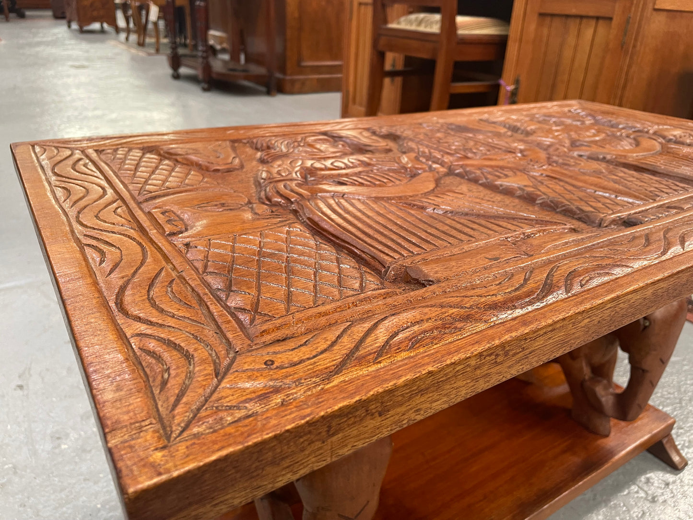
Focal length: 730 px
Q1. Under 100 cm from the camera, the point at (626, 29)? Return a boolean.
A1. False

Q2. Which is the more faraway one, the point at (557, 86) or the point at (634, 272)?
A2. point at (557, 86)

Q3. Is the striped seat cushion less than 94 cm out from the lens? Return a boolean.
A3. False

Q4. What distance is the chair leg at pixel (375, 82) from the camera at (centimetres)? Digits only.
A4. 238

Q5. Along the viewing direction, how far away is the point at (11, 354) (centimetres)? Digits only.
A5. 135

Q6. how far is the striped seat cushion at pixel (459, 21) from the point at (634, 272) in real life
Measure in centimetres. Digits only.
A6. 157

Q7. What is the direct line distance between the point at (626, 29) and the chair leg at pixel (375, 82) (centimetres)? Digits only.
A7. 77

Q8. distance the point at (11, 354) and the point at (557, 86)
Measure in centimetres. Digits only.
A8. 167

